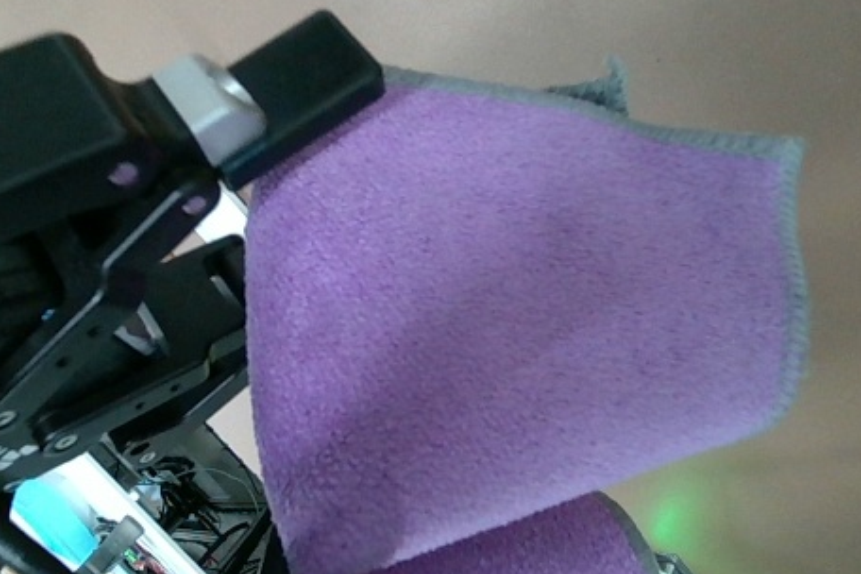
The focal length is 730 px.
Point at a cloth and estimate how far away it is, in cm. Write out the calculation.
Location: (510, 346)
Opposite edges: (247, 288), (772, 421)
Span in the image = sqrt((772 - 247)**2 + (421 - 288)**2) = 542 px
Real span ~ 10.5 cm
Depth = focal length * real span / span in the image = 730 * 10.5 / 542 = 14.1 cm
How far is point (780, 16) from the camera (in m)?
0.384
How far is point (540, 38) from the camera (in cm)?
47.0
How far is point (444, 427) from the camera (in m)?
0.133
